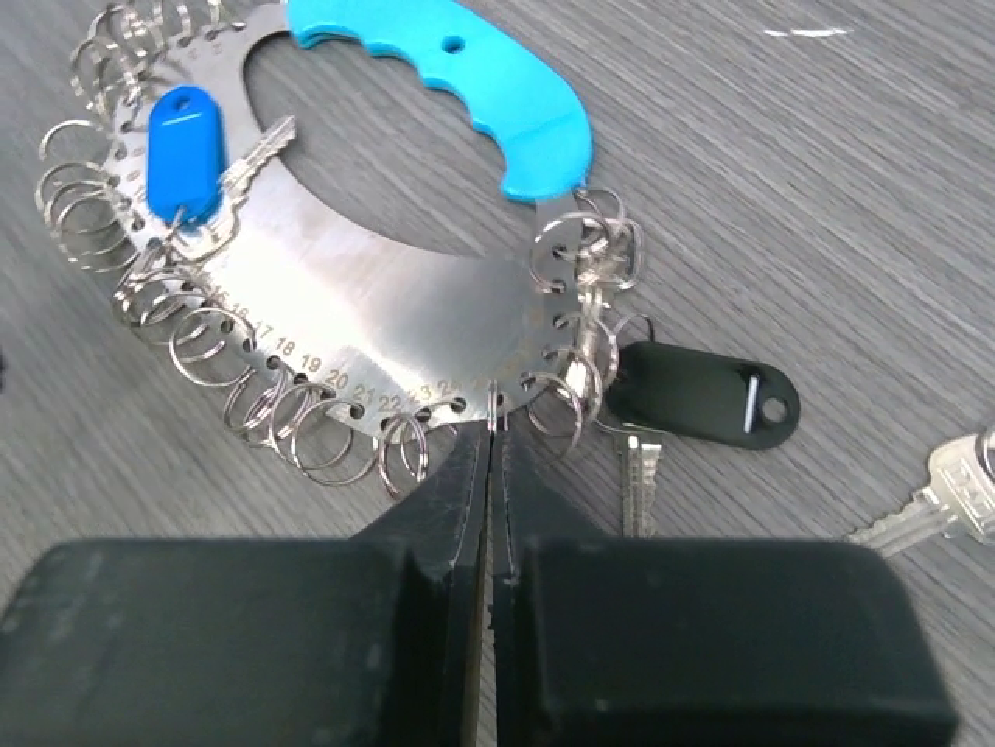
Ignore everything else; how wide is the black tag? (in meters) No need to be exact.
0.02 m

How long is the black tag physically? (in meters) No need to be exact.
0.04 m

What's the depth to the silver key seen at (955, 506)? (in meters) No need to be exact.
0.14 m

